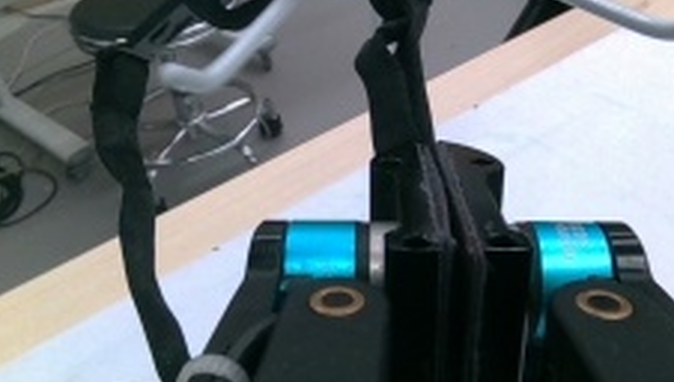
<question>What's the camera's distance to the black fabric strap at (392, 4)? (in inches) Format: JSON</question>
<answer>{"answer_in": 5.1}</answer>
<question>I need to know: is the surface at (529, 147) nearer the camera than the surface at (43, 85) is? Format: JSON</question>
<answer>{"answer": true}</answer>
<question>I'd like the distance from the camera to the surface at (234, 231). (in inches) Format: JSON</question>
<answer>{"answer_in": 15.9}</answer>
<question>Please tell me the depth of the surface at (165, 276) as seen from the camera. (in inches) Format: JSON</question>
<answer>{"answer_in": 14.2}</answer>
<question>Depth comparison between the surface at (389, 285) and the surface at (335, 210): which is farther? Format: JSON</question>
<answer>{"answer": "surface at (335, 210)"}</answer>
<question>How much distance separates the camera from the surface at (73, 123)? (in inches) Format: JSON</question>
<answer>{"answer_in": 67.7}</answer>
